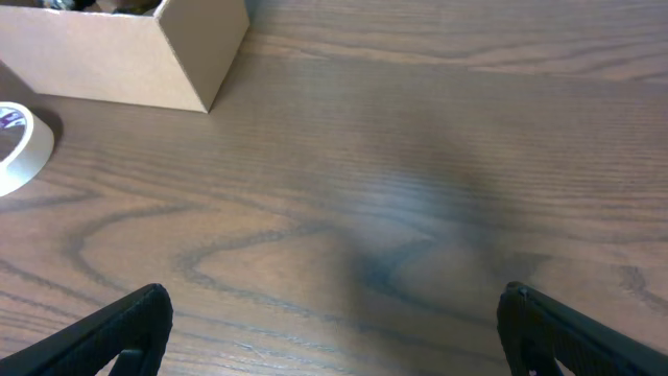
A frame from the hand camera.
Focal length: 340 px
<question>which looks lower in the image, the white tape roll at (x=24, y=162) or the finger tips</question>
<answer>The finger tips are lower in the image.</answer>
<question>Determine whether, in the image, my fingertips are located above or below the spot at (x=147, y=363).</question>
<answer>The fingertips appear above the spot at (x=147, y=363) in the image.</answer>
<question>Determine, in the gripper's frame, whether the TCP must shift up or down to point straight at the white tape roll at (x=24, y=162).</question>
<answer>Go down.</answer>
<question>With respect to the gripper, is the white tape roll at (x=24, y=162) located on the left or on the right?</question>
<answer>Looks like left.</answer>
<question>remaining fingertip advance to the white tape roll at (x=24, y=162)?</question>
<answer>Approximately 7.7 inches.</answer>
